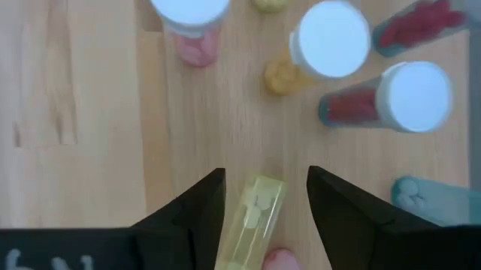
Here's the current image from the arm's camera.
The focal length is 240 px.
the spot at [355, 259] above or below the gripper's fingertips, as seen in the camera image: Below.
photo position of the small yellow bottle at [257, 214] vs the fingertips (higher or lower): Lower.
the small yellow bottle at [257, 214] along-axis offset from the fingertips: 0.02 m.
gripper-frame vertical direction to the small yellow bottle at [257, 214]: Down.
